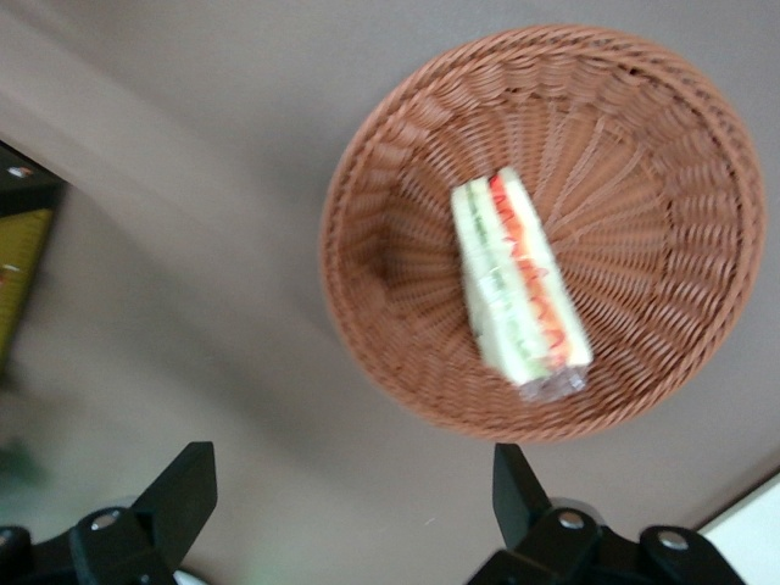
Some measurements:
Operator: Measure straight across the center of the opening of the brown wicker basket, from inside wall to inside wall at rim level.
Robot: around 10.8 inches
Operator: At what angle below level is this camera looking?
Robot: around 69 deg
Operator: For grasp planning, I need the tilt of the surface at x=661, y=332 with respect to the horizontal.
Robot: around 58 deg
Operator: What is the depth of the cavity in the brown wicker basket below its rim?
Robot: around 1.8 inches
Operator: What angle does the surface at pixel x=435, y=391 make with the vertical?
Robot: around 31 deg
